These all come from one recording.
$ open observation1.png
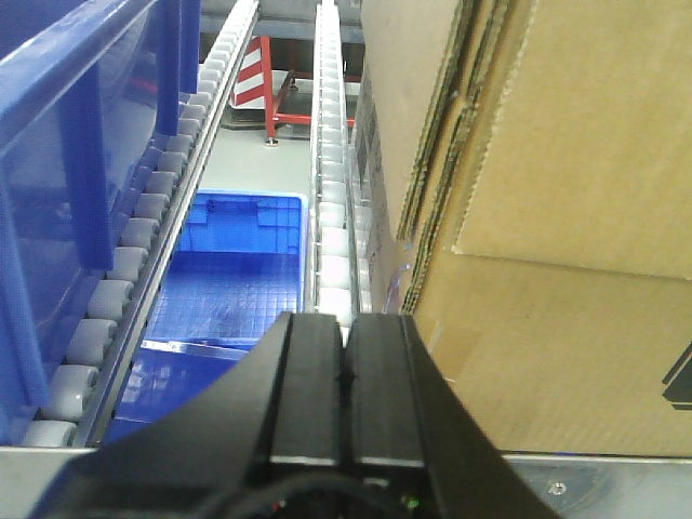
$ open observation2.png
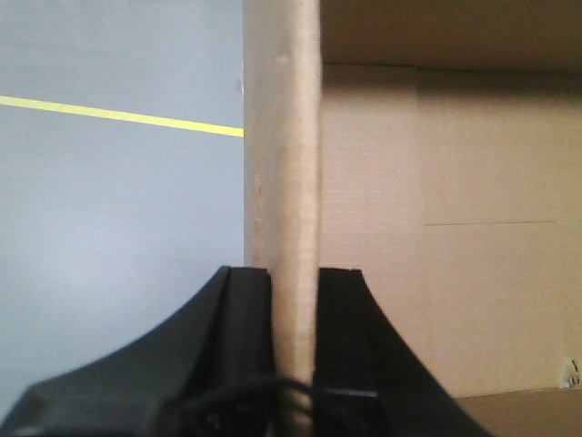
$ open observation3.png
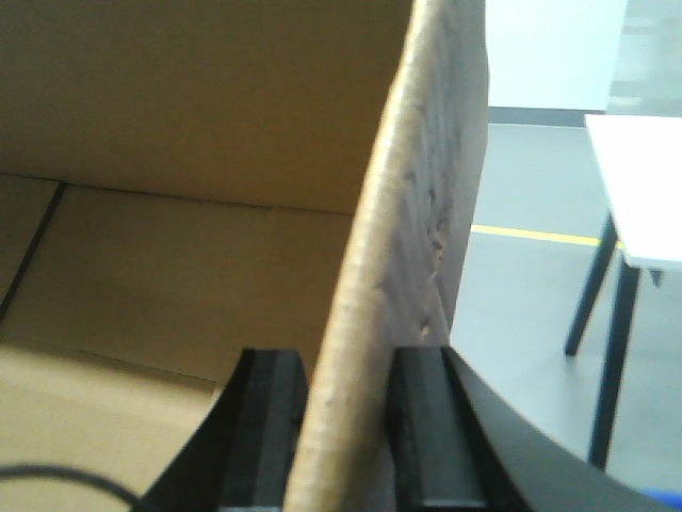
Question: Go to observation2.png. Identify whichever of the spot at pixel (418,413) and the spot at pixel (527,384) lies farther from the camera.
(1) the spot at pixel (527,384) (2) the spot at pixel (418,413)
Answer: 1

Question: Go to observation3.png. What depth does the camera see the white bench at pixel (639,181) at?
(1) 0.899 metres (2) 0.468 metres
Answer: 1

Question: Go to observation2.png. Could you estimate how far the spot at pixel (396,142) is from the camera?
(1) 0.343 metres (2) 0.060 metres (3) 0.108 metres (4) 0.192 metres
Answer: 1

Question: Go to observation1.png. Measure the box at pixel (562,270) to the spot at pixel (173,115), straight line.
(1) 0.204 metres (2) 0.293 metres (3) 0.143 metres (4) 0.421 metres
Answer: 4

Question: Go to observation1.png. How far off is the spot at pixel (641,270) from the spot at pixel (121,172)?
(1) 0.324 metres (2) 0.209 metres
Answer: 1

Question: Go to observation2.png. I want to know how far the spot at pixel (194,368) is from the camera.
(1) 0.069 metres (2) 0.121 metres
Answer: 1

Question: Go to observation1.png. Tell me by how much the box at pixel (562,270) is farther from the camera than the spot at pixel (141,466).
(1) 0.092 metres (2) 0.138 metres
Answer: 2

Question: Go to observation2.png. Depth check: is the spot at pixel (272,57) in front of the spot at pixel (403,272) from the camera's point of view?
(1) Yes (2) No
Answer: 1

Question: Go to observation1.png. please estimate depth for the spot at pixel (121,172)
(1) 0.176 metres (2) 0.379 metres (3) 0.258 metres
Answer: 2

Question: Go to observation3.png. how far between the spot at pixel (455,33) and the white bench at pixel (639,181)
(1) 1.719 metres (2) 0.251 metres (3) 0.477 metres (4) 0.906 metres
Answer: 4

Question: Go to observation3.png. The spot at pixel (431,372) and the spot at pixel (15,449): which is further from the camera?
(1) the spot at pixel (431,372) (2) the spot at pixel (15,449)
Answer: 2

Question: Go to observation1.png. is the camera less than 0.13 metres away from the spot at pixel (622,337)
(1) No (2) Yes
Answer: 1

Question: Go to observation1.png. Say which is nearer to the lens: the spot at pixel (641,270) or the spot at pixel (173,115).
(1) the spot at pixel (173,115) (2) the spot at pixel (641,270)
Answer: 2

